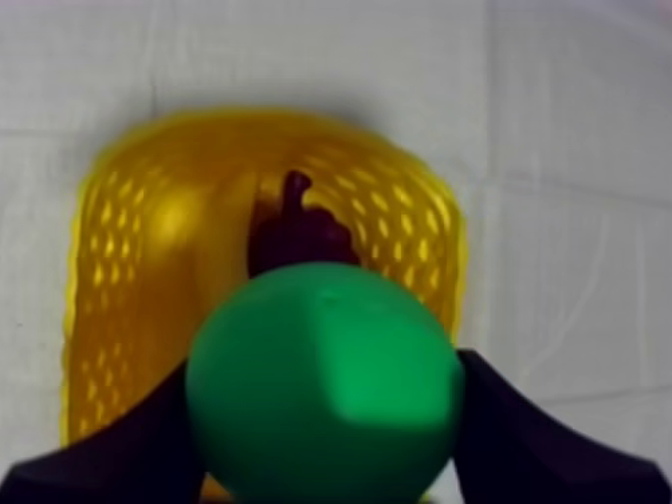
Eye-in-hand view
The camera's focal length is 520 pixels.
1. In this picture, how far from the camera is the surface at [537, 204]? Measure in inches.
Roughly 14.6 in
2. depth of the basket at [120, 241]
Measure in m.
Roughly 0.249 m
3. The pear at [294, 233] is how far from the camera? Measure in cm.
Roughly 28.3 cm
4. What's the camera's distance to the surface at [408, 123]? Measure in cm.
Roughly 34.5 cm
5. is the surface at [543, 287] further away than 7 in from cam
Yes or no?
Yes
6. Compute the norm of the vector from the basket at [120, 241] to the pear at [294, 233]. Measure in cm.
Roughly 9.4 cm
